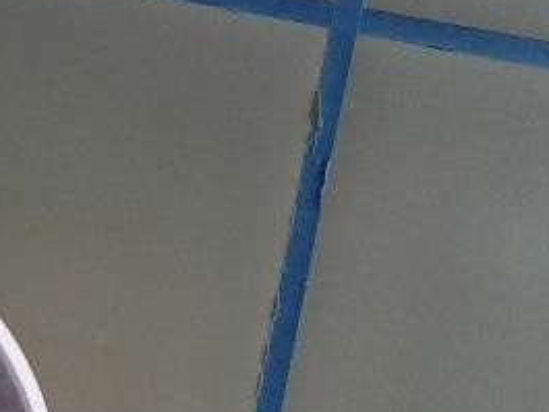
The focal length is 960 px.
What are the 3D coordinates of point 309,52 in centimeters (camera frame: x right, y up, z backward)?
(1.3, 5.7, -36.1)

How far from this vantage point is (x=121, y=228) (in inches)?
14.12

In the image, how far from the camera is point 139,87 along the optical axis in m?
0.36

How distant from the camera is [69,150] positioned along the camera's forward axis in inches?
14.17

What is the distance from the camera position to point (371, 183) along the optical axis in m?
0.36

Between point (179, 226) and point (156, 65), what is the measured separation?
0.06 m

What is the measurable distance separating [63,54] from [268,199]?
3.69 inches

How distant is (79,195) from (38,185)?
16 millimetres

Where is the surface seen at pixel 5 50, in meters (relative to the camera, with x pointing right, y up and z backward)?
(-0.101, 0.058, -0.361)

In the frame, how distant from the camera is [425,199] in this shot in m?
0.36

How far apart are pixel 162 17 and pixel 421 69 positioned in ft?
0.32

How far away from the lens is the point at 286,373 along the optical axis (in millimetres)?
357

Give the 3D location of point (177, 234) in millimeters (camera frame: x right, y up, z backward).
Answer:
(-37, -11, -359)

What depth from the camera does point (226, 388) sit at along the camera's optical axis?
356 millimetres

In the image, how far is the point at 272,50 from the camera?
1.185 feet

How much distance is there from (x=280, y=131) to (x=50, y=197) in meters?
0.09

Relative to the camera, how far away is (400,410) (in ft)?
1.17

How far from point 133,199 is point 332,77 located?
87 millimetres
